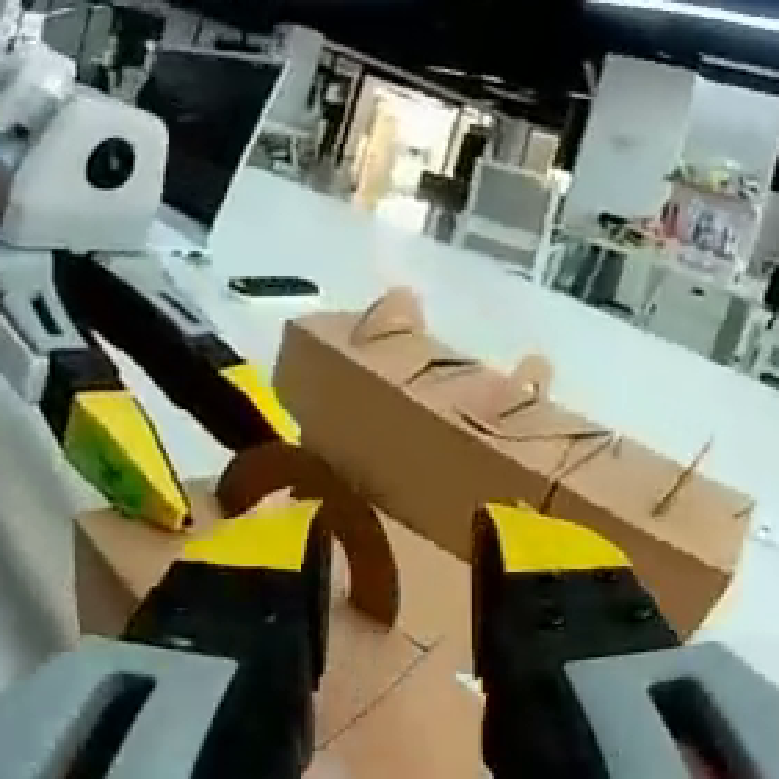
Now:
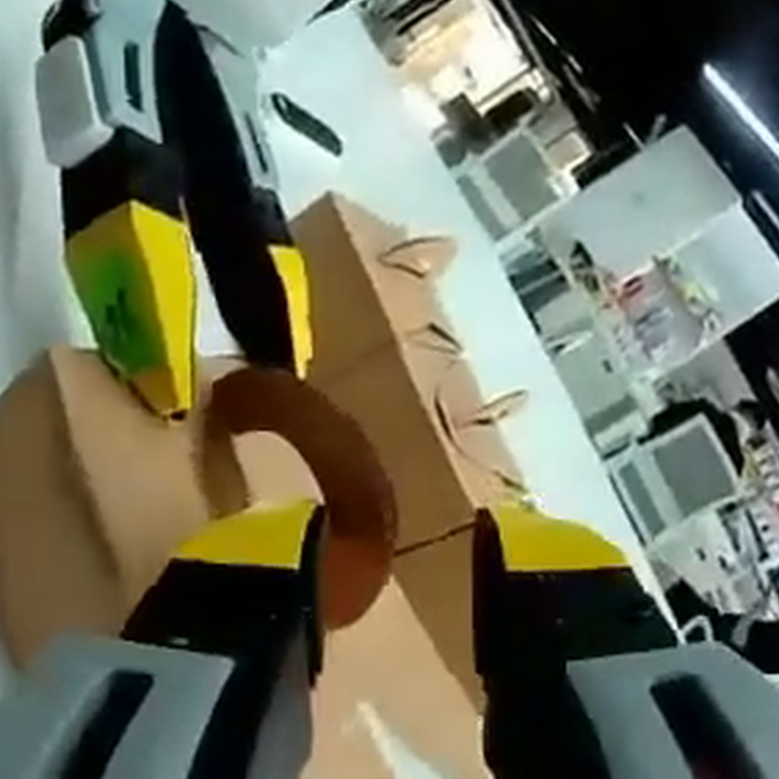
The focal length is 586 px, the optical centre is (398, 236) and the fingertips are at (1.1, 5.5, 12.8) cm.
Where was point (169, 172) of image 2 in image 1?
[98, 361]
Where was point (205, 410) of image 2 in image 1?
[217, 509]
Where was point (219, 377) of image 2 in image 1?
[218, 481]
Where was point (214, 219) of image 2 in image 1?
[169, 376]
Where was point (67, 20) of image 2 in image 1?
out of view
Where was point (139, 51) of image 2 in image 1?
[43, 295]
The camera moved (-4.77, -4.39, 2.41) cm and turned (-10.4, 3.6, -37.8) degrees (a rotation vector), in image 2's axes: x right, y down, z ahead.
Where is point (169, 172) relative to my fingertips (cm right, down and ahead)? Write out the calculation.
In image 1: (98, 361)
Lens distortion: large, but it mostly cancels out here
With the camera's turn undone = (98, 361) rotated by (10.4, -3.6, 37.8) degrees = (69, 33)
Disparity in y = 33 - 172 = -139 px
Pixels from centre = 33 - 236 = -203 px
Depth = (focal length * move down - pixels from centre * move ahead) / disparity = (586 * (-4.39) - (-203) * 2.41) / (-139) = (-2572.54 - (-489.23)) / (-139) = -2083.31 / (-139) = 15.0 cm
Right of the camera ~ -6.2 cm
Down from the camera ~ -1.7 cm
From the fingertips = (right, down, depth) - fingertips = (-6.2, -1.7, 15.0) - (1.1, 5.5, 12.8) = (-7.3, -7.2, 2.2) cm
If I closed now, would that point be between the fingertips? no
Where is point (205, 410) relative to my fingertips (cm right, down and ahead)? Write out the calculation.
In image 1: (217, 509)
Lens distortion: large, but it mostly cancels out here
With the camera's turn undone = (217, 509) rotated by (10.4, -3.6, 37.8) degrees = (92, 229)
Disparity in y = 229 - 410 = -181 px
Pixels from centre = 229 - 236 = -7 px
Depth = (focal length * move down - pixels from centre * move ahead) / disparity = (586 * (-4.39) - (-7) * 2.41) / (-181) = (-2572.54 - (-16.87)) / (-181) = -2555.67 / (-181) = 14.1 cm
Right of the camera ~ -5.0 cm
Down from the camera ~ 4.5 cm
From the fingertips = (right, down, depth) - fingertips = (-5.0, 4.5, 14.1) - (1.1, 5.5, 12.8) = (-6.1, -1.0, 1.3) cm
If I closed now, would that point be between the fingertips? no
